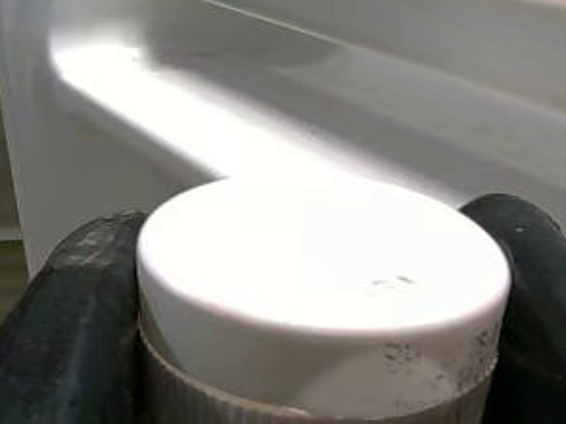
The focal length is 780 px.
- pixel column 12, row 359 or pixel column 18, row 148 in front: Pixel column 12, row 359.
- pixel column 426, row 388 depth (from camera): 6.7 cm.
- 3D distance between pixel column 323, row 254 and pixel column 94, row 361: 2.5 cm.
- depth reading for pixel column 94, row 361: 6.4 cm.
